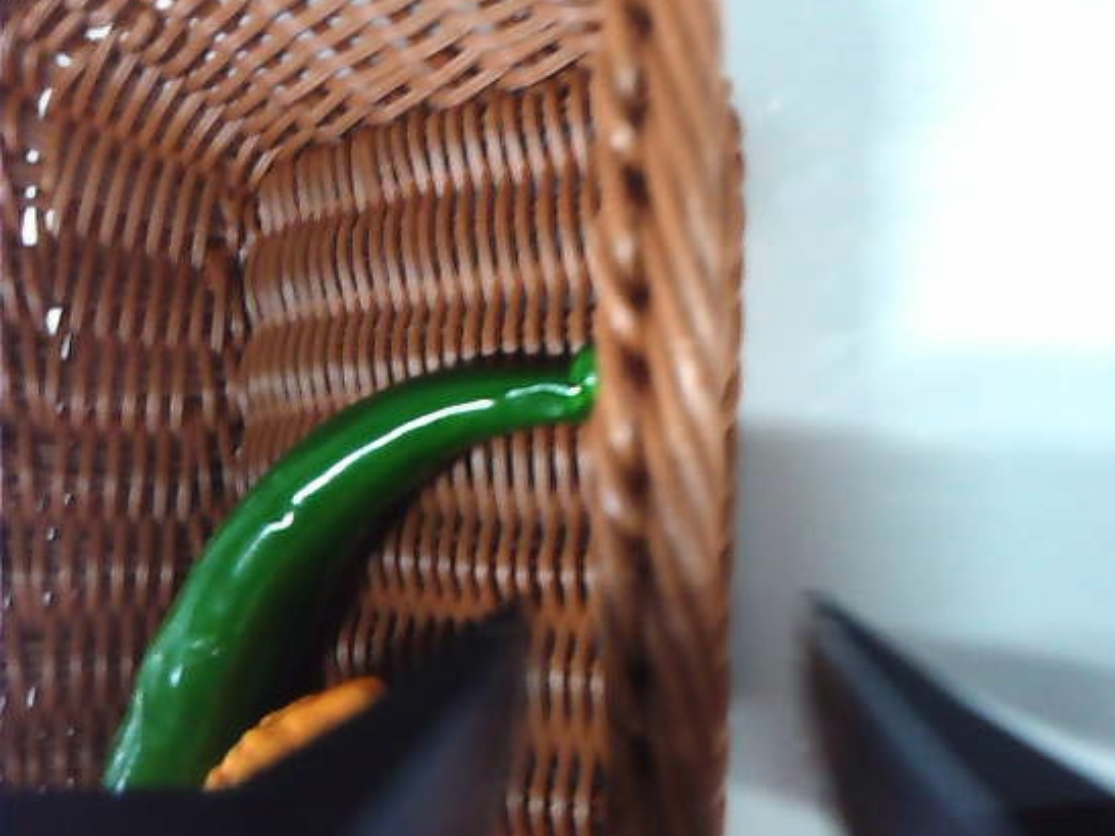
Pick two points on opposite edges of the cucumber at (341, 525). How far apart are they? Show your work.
Real size ≈ 11.2 cm
Edge pixels: (112, 743), (508, 367)
Size in the image = sqrt((508 - 112)^2 + (743 - 367)^2) = 546 px
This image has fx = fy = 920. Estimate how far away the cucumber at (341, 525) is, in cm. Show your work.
Depth = focal length * real size / size in the image = 920 * 11.2 / 546 = 18.9 cm
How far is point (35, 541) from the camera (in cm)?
20.7
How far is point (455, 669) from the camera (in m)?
0.104
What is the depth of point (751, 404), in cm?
17.3
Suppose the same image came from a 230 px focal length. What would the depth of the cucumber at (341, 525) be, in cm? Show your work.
Depth = focal length * real size / size in the image = 230 * 11.2 / 546 = 4.7 cm
